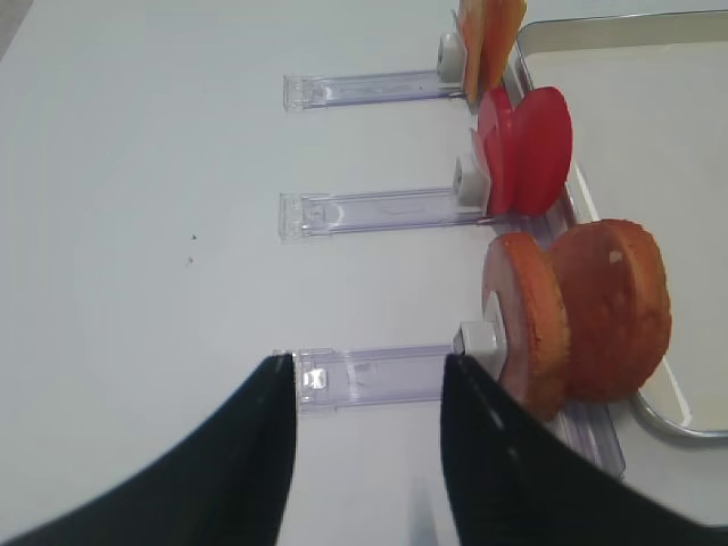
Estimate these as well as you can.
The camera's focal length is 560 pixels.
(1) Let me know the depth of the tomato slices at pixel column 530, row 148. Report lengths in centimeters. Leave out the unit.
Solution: 33.8
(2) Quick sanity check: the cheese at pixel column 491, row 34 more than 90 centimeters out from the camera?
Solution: No.
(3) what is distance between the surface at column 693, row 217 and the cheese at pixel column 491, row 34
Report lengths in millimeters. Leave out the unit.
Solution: 192
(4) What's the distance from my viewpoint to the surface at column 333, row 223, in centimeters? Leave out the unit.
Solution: 40.0
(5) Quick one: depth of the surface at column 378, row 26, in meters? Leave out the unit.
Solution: 0.538
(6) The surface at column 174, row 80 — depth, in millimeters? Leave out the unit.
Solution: 506
